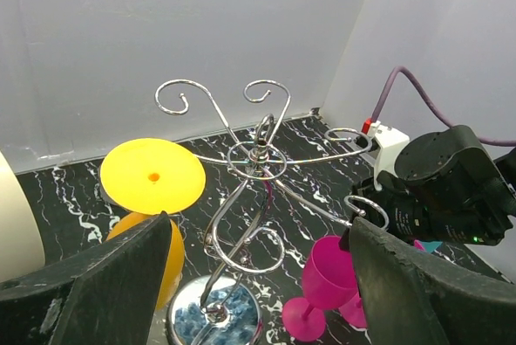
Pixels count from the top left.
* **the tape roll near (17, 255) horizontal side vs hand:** left
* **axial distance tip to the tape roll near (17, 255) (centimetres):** 10.4
